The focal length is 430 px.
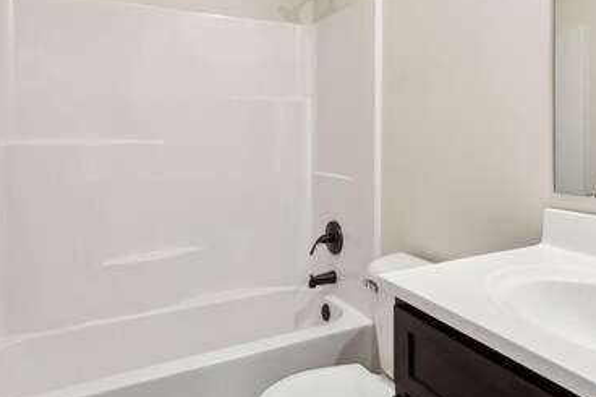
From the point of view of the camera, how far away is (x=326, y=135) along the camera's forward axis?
226cm

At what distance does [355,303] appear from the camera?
1.98 m

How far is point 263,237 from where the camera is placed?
2.41 meters

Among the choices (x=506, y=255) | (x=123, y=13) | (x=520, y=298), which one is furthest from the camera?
(x=123, y=13)

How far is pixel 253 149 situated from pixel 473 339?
179cm

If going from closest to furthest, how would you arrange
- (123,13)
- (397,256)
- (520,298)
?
(520,298) < (397,256) < (123,13)

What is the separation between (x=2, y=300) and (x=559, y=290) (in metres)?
2.10

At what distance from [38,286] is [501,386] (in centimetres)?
200

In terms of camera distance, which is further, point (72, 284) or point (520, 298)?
point (72, 284)

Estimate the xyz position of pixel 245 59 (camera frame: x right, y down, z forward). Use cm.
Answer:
(-26, -74, 226)

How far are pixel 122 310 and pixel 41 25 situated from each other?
4.32 ft

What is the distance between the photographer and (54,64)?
200 centimetres

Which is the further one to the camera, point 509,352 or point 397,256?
point 397,256

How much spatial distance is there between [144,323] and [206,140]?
2.98 feet

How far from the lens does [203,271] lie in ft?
7.60

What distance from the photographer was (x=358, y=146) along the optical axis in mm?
1938

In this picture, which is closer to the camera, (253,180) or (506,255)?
(506,255)

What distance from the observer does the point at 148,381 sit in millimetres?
1525

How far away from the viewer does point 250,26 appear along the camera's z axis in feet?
7.36

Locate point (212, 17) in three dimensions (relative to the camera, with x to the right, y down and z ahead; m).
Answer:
(-0.42, -0.92, 2.17)

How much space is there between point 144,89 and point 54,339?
3.78 ft

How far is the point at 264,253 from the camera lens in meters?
2.42

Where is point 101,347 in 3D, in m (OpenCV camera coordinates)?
(-0.85, 0.65, 2.14)
